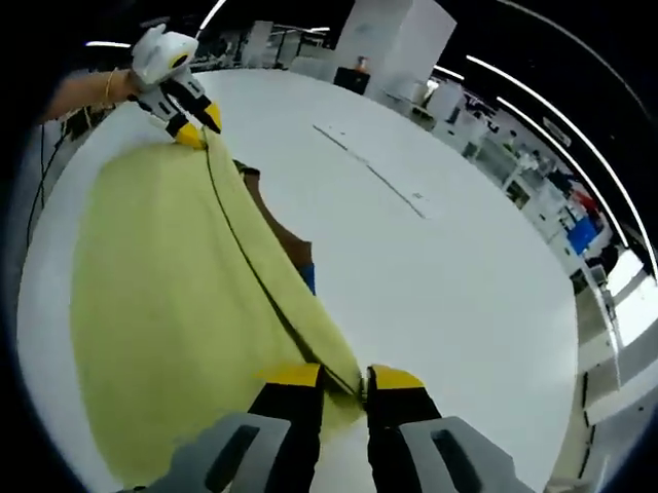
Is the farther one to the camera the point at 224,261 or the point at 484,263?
the point at 484,263

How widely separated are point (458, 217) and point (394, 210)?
13.3 centimetres

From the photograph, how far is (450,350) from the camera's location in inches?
6.21

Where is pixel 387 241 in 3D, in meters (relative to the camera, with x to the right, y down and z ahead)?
(0.045, -0.023, 0.212)

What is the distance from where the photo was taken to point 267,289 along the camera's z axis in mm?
137

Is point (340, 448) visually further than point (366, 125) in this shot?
No

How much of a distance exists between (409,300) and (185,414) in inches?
7.18

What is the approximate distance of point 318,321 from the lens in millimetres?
129

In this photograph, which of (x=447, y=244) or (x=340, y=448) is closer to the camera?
(x=340, y=448)

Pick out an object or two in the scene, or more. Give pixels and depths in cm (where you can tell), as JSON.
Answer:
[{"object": "dark cable", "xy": [42, 175]}, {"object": "garment", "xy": [175, 298], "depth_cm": 10.6}, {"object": "strip", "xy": [386, 183], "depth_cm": 28.7}]

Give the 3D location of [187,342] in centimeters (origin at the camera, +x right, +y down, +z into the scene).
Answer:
(-8.8, 4.5, 9.7)

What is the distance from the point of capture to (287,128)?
12.70 inches

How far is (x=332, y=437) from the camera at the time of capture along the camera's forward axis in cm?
9.7

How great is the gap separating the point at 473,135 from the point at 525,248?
6.397ft

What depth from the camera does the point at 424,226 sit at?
25.2cm

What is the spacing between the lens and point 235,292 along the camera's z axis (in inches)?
5.02

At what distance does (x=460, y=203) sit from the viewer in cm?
34.1

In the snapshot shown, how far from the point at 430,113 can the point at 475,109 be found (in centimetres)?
275.0
